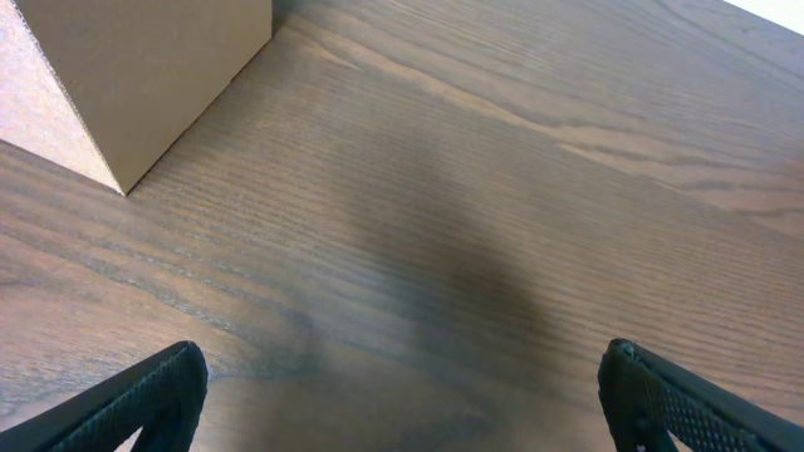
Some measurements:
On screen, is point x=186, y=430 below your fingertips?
Yes.

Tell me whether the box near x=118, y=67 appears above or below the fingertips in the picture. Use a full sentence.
In the picture, the box near x=118, y=67 is above the fingertips.

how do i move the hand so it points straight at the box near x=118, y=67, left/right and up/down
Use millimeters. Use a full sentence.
For the TCP to aim directly at the box near x=118, y=67, the required in-plane correction is 105 millimeters to the left and 62 millimeters up.

